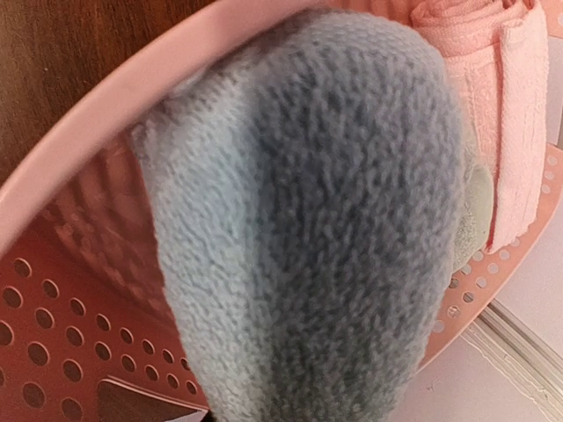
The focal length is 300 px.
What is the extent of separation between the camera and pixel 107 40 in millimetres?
82

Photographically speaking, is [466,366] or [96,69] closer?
[96,69]

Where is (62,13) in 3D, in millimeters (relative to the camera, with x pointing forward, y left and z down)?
(68, 79, -69)

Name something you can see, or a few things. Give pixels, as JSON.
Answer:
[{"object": "pink basket", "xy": [106, 114]}, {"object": "light blue towel", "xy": [308, 220]}, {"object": "pink towel", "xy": [493, 97]}]

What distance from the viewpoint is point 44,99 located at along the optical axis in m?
0.080

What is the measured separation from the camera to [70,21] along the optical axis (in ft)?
0.234

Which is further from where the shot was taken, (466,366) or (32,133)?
(466,366)

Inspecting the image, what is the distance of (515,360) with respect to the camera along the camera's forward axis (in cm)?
27.6

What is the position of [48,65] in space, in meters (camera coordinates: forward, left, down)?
(0.075, 0.086, -0.052)

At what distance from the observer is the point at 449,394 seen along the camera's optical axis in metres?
0.277

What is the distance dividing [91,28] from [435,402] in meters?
0.431

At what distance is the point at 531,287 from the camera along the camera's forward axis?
0.266 metres

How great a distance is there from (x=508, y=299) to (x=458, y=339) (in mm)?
89

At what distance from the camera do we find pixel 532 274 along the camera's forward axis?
26.3cm

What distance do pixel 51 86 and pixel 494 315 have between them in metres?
0.486

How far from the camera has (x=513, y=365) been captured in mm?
276

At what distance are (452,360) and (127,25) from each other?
0.448 meters
